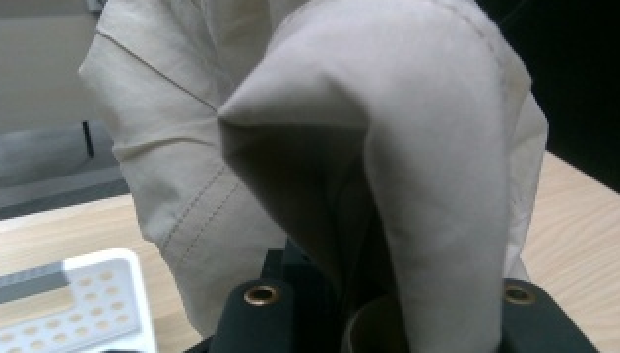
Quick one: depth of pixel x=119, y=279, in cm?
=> 30.3
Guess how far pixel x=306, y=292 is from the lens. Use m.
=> 0.081
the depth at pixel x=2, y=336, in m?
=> 0.290
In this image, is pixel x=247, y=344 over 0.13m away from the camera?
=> No
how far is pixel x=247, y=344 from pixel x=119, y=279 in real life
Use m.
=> 0.277
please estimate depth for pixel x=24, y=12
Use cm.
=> 123.0
